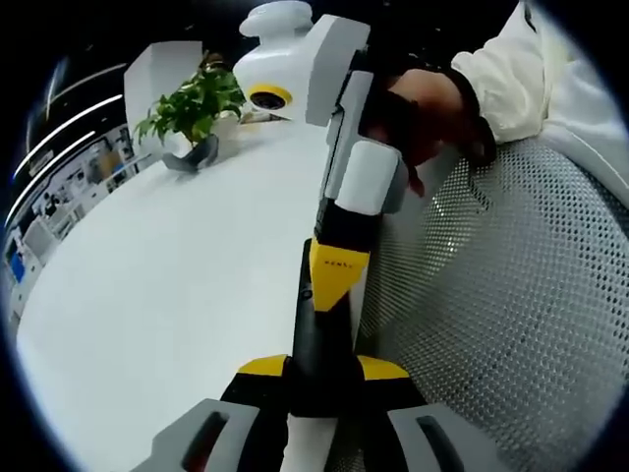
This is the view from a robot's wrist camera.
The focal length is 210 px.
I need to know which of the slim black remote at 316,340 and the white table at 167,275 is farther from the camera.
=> The white table
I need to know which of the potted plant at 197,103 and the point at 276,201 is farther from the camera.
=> The potted plant at 197,103
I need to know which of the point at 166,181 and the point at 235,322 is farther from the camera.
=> The point at 166,181
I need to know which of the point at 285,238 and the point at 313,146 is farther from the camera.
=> The point at 313,146
